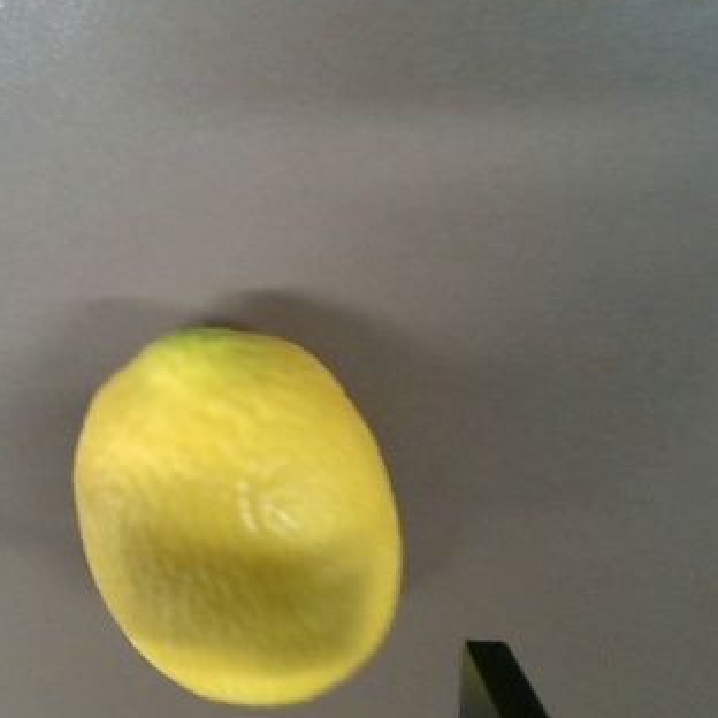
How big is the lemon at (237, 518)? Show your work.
True span ~ 7.7 cm
Opposite edges: (190, 330), (283, 702)
Span in pixels = sqrt((283 - 190)**2 + (702 - 330)**2) = 383 px
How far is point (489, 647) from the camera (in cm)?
14.6
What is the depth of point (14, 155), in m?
0.192
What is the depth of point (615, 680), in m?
0.238
